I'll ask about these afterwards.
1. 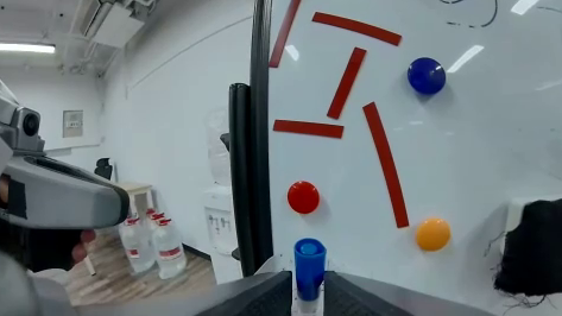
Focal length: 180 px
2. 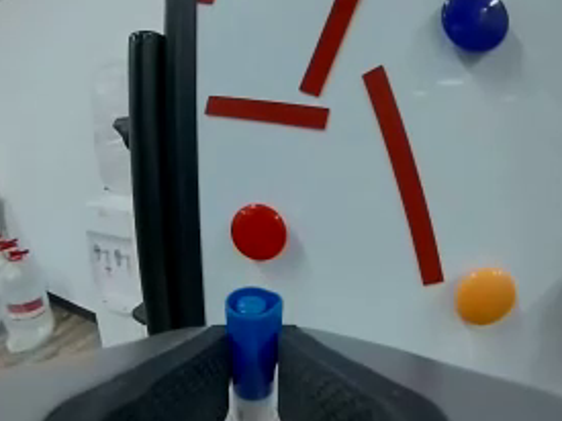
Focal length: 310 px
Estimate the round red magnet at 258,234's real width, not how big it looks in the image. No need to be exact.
3 centimetres
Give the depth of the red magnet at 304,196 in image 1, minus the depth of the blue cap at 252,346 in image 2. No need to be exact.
6 centimetres
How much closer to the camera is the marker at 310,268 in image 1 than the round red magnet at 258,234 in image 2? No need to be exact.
5 centimetres
